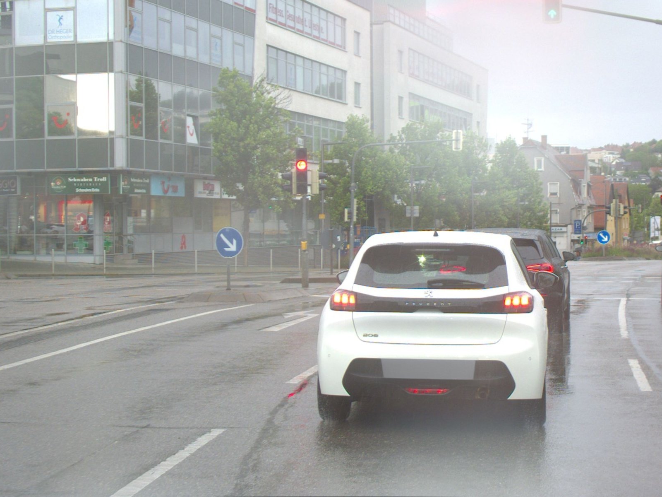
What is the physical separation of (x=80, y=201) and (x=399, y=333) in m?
57.7

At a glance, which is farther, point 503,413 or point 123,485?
point 503,413

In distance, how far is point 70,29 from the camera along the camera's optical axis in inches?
2536

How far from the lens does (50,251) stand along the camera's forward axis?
66860 mm

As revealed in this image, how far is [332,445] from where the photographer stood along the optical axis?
9.88m

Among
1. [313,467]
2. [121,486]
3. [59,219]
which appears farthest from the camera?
[59,219]

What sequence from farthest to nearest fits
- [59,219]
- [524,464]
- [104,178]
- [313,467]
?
1. [59,219]
2. [104,178]
3. [524,464]
4. [313,467]

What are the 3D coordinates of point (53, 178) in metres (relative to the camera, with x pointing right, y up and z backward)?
(-13.30, 3.33, -67.80)

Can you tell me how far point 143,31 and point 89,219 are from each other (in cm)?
902

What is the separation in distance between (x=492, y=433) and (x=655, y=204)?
5348cm

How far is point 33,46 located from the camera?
6512 cm

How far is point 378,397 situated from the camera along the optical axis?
32.5ft

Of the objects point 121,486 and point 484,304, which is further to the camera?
point 484,304

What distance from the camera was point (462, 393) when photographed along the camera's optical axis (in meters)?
9.82

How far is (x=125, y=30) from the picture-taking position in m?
63.5

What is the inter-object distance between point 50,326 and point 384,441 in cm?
1073

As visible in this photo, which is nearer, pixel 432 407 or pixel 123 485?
pixel 123 485

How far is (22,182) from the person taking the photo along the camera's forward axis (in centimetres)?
6578

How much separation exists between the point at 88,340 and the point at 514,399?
27.6 ft

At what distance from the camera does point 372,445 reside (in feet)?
32.4

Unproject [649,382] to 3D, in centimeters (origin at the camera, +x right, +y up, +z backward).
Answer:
(302, -126, -1344)

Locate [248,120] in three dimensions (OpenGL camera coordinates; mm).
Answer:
(-3970, 6133, -68546)

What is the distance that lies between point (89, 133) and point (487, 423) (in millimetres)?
55526
